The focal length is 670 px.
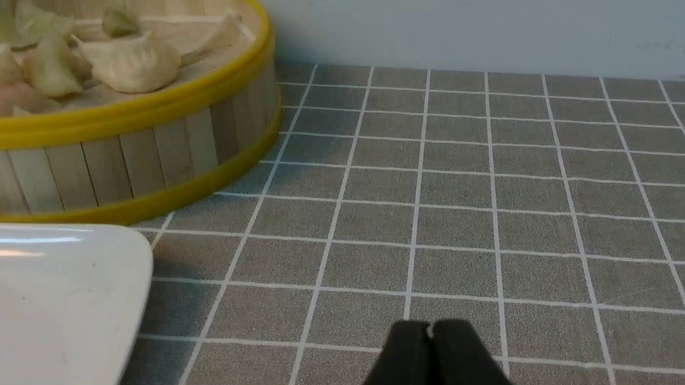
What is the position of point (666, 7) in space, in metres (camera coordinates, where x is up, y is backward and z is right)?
(0.145, -0.509, 0.253)

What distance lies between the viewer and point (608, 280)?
33.3cm

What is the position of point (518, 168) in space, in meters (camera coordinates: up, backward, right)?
(0.016, -0.425, 0.113)

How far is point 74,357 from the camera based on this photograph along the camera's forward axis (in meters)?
0.302

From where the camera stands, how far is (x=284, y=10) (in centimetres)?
56.4

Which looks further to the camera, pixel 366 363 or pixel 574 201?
pixel 574 201

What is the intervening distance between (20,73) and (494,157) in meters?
0.317

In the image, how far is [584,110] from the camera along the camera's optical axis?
1.603 feet

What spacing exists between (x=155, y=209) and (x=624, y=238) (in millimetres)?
265

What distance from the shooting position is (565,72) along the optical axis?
55.3 cm

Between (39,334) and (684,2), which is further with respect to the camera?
(684,2)

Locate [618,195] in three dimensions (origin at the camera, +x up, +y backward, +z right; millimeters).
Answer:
(-2, -398, 167)

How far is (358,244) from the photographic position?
361 millimetres

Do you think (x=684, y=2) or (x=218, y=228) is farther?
(x=684, y=2)

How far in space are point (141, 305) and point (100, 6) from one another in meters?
0.321

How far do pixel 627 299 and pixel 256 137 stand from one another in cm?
24.0

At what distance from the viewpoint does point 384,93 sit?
516 millimetres

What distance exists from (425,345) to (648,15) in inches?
19.61

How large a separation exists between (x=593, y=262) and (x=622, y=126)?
0.531 ft

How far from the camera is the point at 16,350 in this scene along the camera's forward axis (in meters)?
0.307

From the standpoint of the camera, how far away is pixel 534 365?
0.290 metres
